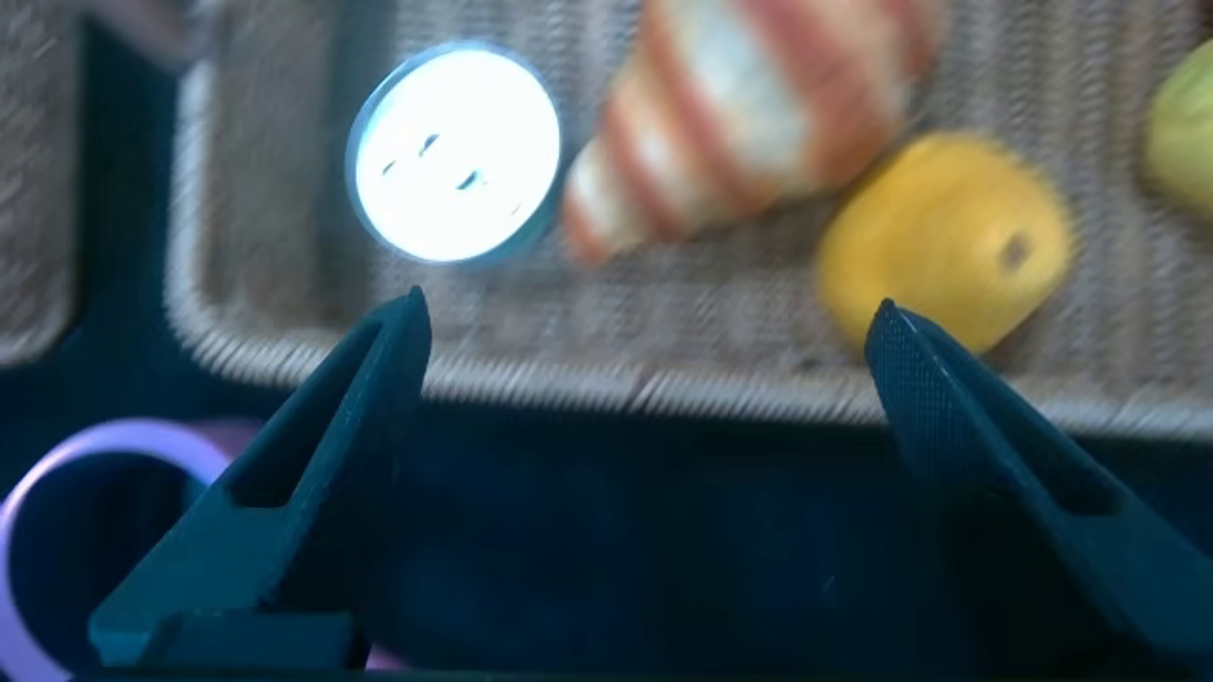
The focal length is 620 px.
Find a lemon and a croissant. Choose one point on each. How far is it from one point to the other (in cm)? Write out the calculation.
Lemon: pixel (950, 237), depth ≈ 16.0 cm
Croissant: pixel (755, 105), depth ≈ 16.3 cm
Gap in the image plane ≈ 6.2 cm
Depth gap = 16.3 − 16.0 = 0.3 cm
Distance = √(gap in the image plane² + depth gap²) = √(6.2² + 0.3²) = 6.2 cm
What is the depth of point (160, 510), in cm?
23.7
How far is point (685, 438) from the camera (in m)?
0.237
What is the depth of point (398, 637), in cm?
23.6
